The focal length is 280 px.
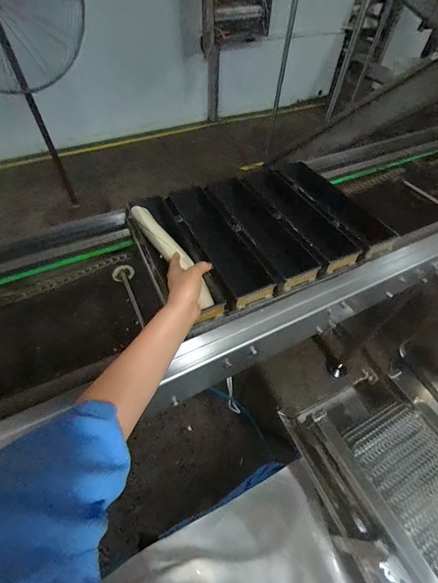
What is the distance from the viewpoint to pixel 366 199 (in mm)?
1106

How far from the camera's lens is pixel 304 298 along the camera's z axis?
0.61 meters

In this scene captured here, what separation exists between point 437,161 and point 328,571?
140.7cm

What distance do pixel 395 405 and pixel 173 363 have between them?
0.44 meters

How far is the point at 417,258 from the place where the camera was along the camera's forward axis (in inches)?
27.82

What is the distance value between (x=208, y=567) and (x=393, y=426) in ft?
1.27

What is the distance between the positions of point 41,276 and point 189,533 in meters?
0.63

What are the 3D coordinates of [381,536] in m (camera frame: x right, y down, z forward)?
(0.249, 0.377, 0.429)

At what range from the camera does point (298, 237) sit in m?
0.62

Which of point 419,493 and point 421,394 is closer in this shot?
point 419,493

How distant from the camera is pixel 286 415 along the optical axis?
614 millimetres

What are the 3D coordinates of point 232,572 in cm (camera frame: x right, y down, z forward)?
(2.1, 43.5, 43.2)

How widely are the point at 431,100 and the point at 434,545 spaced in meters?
1.43

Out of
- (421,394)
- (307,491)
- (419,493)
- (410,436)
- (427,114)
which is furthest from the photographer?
(421,394)

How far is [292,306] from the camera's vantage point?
1.964 feet

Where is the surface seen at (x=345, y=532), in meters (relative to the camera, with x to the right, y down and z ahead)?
(0.229, 0.435, 0.504)

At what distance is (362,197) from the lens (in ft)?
3.59

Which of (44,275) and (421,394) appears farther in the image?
(421,394)

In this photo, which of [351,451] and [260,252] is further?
[260,252]

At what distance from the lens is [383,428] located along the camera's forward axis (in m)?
0.51

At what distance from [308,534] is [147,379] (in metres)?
0.47

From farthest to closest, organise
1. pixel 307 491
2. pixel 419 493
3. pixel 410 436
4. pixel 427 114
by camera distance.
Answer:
pixel 427 114, pixel 307 491, pixel 410 436, pixel 419 493

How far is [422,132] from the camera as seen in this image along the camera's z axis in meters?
1.14
